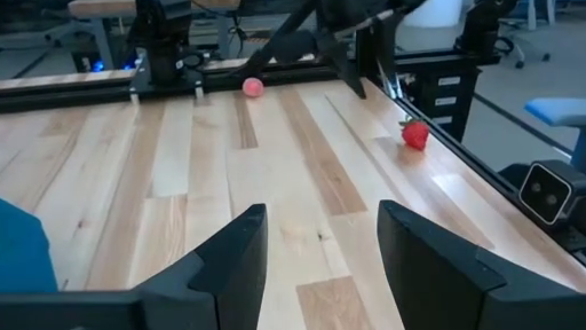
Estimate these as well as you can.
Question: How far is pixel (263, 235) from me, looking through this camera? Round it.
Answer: 9 cm

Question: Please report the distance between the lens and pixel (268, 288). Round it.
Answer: 30 cm

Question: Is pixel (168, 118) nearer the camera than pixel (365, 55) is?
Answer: yes

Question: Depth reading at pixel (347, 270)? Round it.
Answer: 31 cm

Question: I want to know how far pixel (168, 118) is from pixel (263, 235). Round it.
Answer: 53 cm

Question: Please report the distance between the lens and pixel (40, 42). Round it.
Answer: 420 cm

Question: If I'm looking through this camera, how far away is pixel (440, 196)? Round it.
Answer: 40 cm

